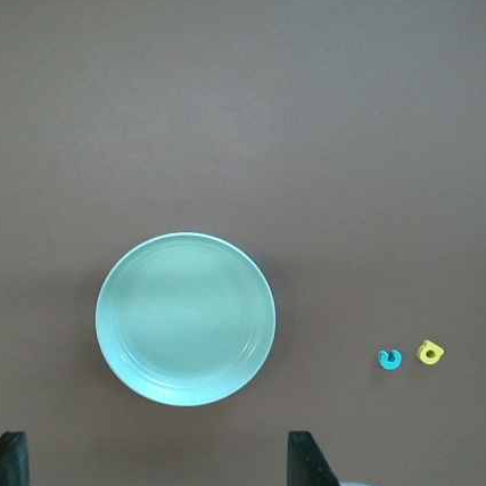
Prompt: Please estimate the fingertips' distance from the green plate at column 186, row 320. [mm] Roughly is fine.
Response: 344

